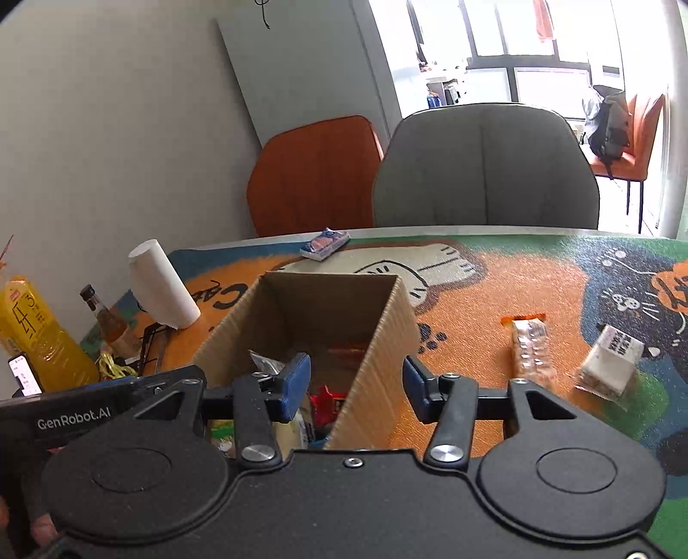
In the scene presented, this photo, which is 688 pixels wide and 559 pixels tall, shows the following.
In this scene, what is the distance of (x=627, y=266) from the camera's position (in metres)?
0.313

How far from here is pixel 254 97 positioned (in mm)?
908

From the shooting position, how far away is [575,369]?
0.796ft

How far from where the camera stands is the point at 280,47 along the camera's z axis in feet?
2.503

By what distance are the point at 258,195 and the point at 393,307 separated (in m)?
0.814

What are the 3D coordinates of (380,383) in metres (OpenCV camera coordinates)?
(0.018, 0.066, 0.206)

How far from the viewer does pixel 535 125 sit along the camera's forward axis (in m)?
0.501

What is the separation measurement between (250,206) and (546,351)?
0.910 metres

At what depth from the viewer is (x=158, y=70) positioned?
2.123ft

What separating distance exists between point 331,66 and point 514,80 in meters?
2.398

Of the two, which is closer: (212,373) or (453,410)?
(453,410)

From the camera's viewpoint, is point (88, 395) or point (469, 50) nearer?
point (88, 395)

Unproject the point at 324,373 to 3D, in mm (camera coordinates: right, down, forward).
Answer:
(-29, 89, 314)

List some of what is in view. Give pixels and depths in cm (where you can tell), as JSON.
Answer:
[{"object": "open cardboard box", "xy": [327, 301], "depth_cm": 30.6}, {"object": "white snack pack", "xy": [611, 366], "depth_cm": 20.5}, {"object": "yellow drink bottle", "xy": [39, 336]}, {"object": "paper roll", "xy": [161, 284], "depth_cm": 41.1}, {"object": "clear-wrapped orange bar", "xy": [531, 344]}]

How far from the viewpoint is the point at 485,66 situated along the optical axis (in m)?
2.208

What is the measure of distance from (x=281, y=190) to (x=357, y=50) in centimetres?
47.8

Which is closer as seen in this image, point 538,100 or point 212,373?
point 212,373

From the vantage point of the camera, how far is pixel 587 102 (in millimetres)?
1214
